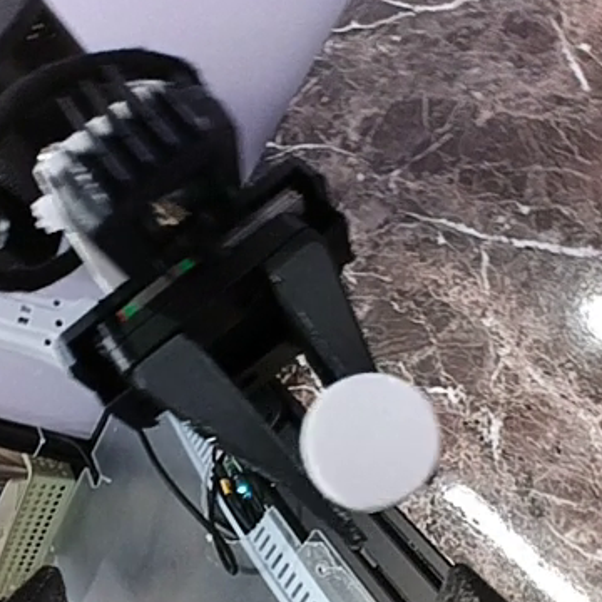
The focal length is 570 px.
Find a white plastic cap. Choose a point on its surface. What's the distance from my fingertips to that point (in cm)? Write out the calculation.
Where the fingertips would meet: at (252, 597), depth: about 9.4 cm
White plastic cap: at (367, 438), depth: about 9.2 cm
Forward = object depth - fingertip depth = 9.2 - 9.4 = -0.2 cm
Right of the fingertips: about 1.9 cm
Down from the fingertips: about -3.0 cm
Distance = sqrt(forward^2 + right^2 + down^2) = sqrt((-0.2)^2 + 1.9^2 + (-3.0)^2) = 3.6 cm
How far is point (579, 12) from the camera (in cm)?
35.4
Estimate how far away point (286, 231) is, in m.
0.17
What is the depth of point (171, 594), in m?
0.53
